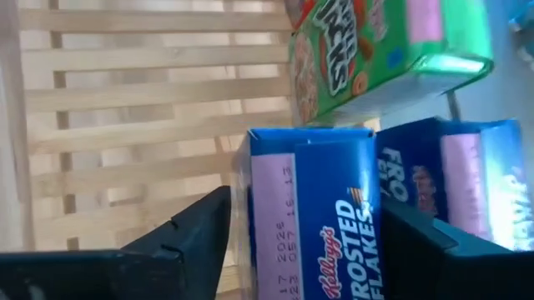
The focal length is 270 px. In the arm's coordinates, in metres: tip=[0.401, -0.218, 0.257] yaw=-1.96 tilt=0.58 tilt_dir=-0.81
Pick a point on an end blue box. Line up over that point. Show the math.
End blue box: pixel (313, 225)
Where the gripper would land: (297, 195)
Offset right in the image ≈ -0.006 m, ignoring height (the point only appears right of the landing spot because of the viewpoint)
Offset up in the image ≈ -0.008 m
Image right, in the arm's axes = (cos(yaw), sin(yaw)) = (cos(-1.96), sin(-1.96)) = (-0.379, -0.925)
Image up, in the arm's axes = (-sin(yaw), cos(yaw)) = (0.925, -0.379)
Move = offset right × image right + offset up × image up = -0.006 × (-0.379, -0.925) + (-0.008) × (0.925, -0.379) = (-0.005, 0.009) m
Goal = tip + move = (0.401, -0.218) + (-0.005, 0.009) = (0.396, -0.209) m
Distance to move = √((-0.005)² + 0.009²) = 0.010 m
Lined up before moving (within 0.02 m)? 0.010 < 0.02, so yes
